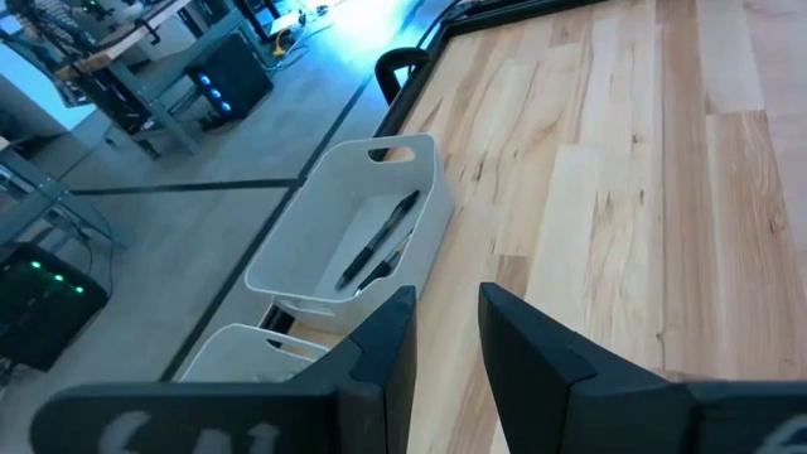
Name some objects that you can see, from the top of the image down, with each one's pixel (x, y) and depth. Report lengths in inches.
1. wooden desk: [126, 37], 106.6 in
2. black computer tower: [231, 77], 125.6 in
3. wooden desk: [632, 172], 14.9 in
4. white plastic bin: [346, 198], 19.0 in
5. black pen: [406, 204], 18.2 in
6. black pen: [390, 262], 16.3 in
7. black computer tower: [46, 302], 81.0 in
8. white plastic bin: [236, 352], 13.3 in

